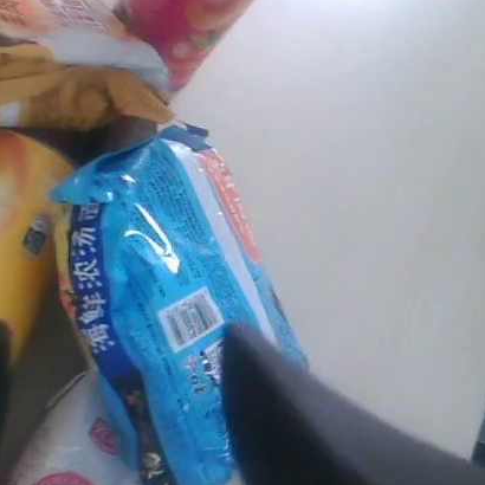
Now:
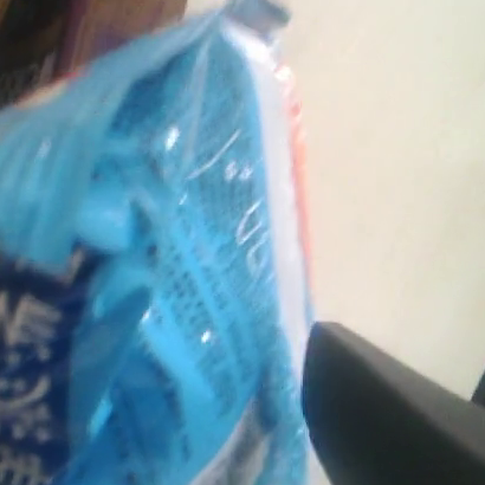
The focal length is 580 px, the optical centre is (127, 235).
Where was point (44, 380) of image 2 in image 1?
[94, 259]
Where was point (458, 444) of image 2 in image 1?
on the gripper
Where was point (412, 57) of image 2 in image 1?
[344, 143]
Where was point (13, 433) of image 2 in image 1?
[87, 286]
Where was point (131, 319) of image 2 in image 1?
[119, 229]
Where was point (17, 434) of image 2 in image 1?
[89, 286]
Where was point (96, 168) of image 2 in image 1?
[97, 179]
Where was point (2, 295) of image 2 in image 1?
[75, 231]
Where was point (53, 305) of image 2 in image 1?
[91, 227]
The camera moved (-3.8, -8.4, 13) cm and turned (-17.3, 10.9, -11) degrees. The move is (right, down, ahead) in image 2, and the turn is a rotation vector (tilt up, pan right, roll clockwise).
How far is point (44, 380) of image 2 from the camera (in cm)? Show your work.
Same point in image 1: (94, 259)
Lens distortion: small
Corrected for the turn = (94, 259) rotated by (17.3, -10.9, 11) degrees = (-9, 60)
Shift in y = 60 - 380 = -320 px
Pixels from centre = 60 - 235 = -175 px
Depth = (focal length * move down - pixels from centre * move ahead) / shift = (580 * (-8.4) - (-175) * 13) / (-320) = (-4872 - (-2275)) / (-320) = -2597 / (-320) = 8.1 cm
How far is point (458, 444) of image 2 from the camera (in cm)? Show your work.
Same point in image 1: it moves with the camera, so can't triangulate
Estimated depth ≈ 7.7 cm
